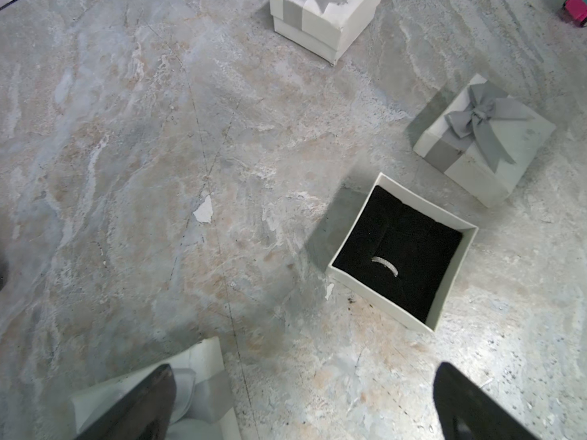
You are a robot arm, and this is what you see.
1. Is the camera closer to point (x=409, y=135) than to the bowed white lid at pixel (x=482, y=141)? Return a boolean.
false
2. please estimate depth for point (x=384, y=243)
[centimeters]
Approximately 18.7 centimeters.
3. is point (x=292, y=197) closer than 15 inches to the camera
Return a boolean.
true
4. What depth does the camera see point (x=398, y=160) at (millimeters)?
It's 223 millimeters away.
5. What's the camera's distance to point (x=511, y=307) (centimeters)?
I'd estimate 18.6 centimeters.
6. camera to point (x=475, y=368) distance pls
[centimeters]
The depth is 17.5 centimeters.
